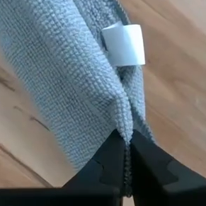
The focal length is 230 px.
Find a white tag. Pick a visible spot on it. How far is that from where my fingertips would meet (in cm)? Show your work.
Where the fingertips would meet: at (126, 139), depth: about 10.9 cm
White tag: at (124, 45), depth: about 13.0 cm
Ahead = object depth - fingertip depth = 13.0 - 10.9 = 2.1 cm
Right of the fingertips: about 0.0 cm
Down from the fingertips: about -5.0 cm
Total distance = sqrt(ahead^2 + right^2 + down^2) = sqrt(2.1^2 + 0.0^2 + (-5.0)^2) = 5.4 cm
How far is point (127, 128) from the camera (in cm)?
10.2
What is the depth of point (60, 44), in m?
0.122
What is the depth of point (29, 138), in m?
0.158
